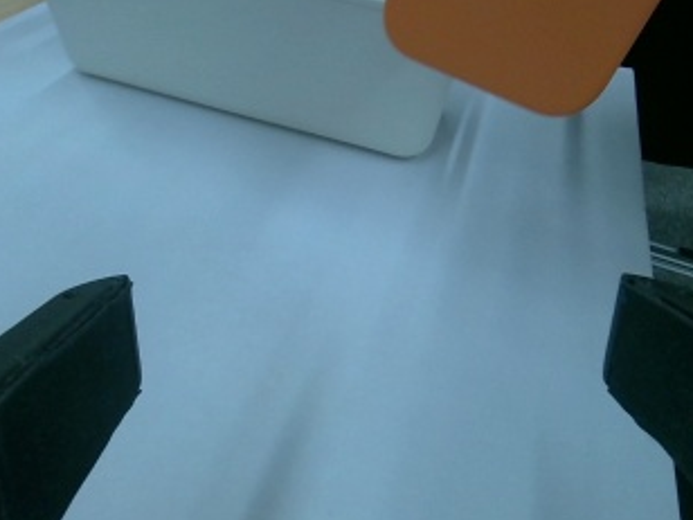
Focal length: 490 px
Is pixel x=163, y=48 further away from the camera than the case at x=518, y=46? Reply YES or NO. YES
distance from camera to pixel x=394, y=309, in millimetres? 234
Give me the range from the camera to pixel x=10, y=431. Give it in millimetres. 56
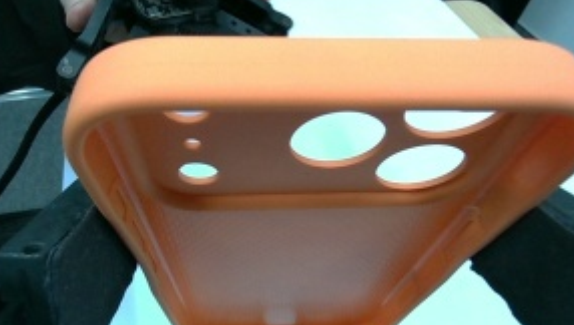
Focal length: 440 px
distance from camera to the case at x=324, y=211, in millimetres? 81
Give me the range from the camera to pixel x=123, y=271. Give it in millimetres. 86
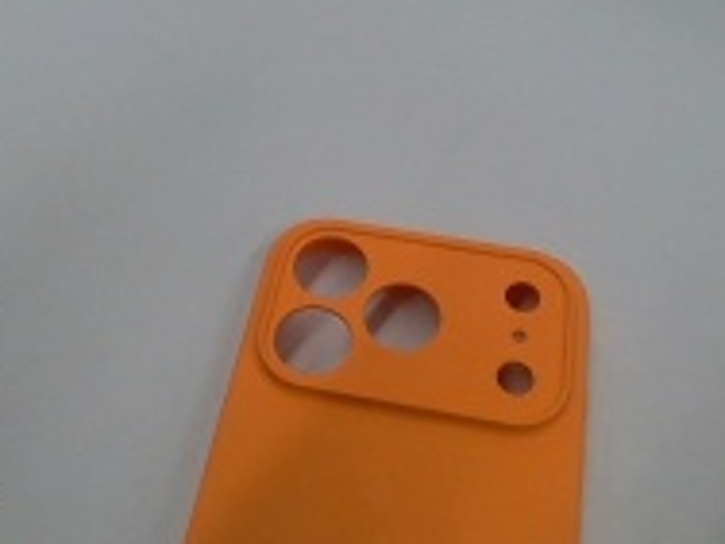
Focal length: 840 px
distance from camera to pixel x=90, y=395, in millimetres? 190
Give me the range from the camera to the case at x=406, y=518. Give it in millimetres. 166
